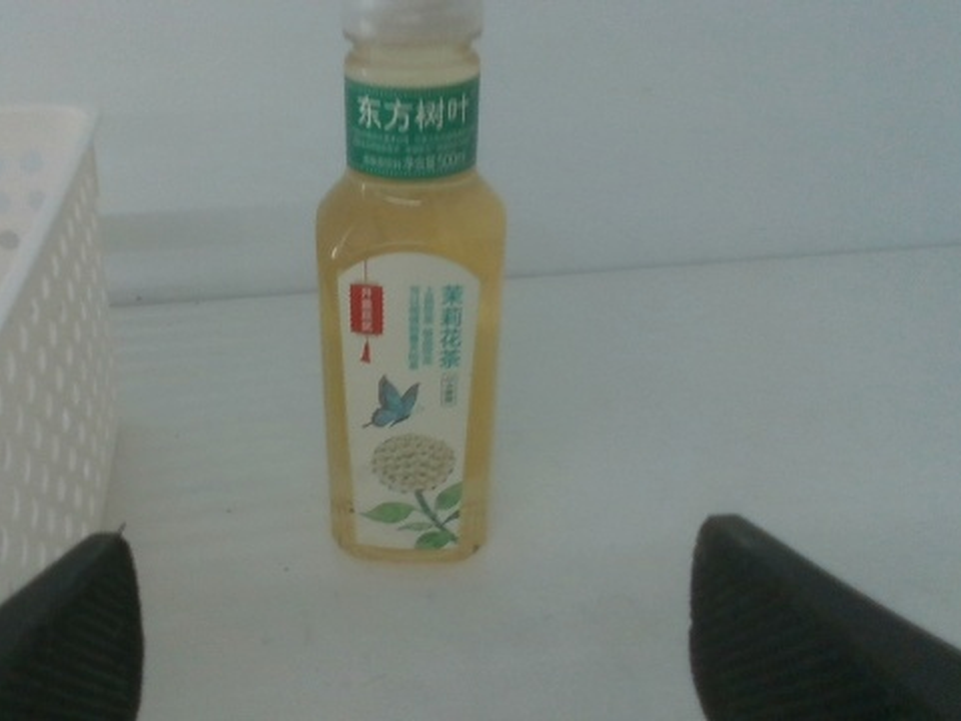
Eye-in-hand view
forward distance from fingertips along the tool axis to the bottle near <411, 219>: 15.4 cm.
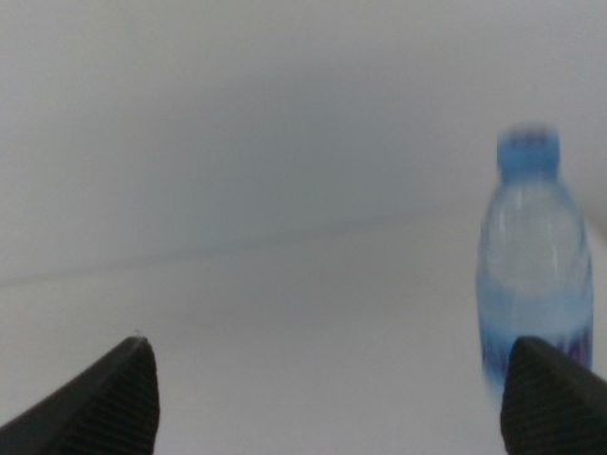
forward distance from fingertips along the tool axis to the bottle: 18.2 cm.
